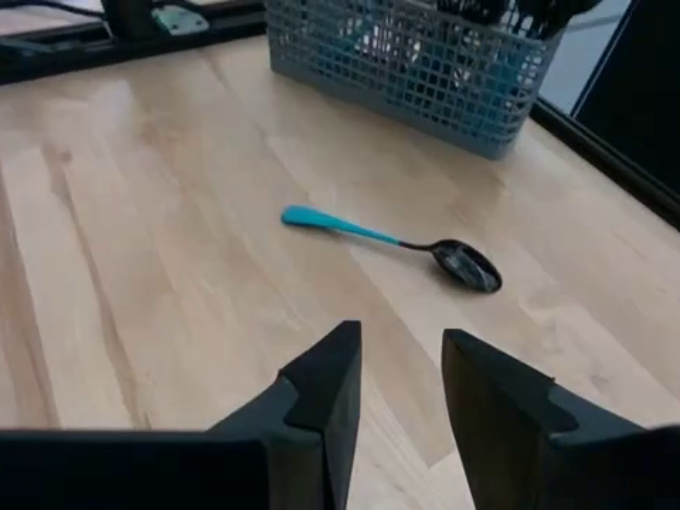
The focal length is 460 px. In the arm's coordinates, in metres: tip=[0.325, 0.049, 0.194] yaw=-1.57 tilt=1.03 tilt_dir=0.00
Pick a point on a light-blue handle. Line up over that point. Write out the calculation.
Light-blue handle: pixel (298, 214)
Going straight down, the gripper lands at: (375, 508)
Error right in the picture ≈ -0.067 m
Error up in the picture ≈ 0.230 m
Picture right, in the arm's axes = (cos(yaw), sin(yaw)) = (cos(-1.57), sin(-1.57)) = (0.001, -1.000)
Picture up, in the arm's axes = (-sin(yaw), cos(yaw)) = (1.000, 0.001)
Move = error right × picture right + error up × picture up = -0.067 × (0.001, -1.000) + 0.230 × (1.000, 0.001) = (0.230, 0.067) m
New position = tip + move = (0.325, 0.049) + (0.230, 0.067) = (0.555, 0.116) m
Length of the move = √(0.230² + 0.067²) = 0.240 m
Lined up to begin with (within 0.02 m)? 0.240 ≥ 0.02, so no
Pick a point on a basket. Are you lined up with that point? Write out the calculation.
Basket: pixel (442, 71)
Going straight down, the gripper lands at: (375, 508)
Error right in the picture ≈ 0.067 m
Error up in the picture ≈ 0.375 m
Picture right, in the arm's axes = (cos(yaw), sin(yaw)) = (cos(-1.57), sin(-1.57)) = (0.001, -1.000)
Picture up, in the arm's axes = (-sin(yaw), cos(yaw)) = (1.000, 0.001)
Move = error right × picture right + error up × picture up = 0.067 × (0.001, -1.000) + 0.375 × (1.000, 0.001) = (0.375, -0.067) m
New position = tip + move = (0.325, 0.049) + (0.375, -0.067) = (0.700, -0.018) m
Length of the move = √(0.375² + (-0.067)²) = 0.381 m
Lined up (within 0.02 m)? 0.381 ≥ 0.02, so no
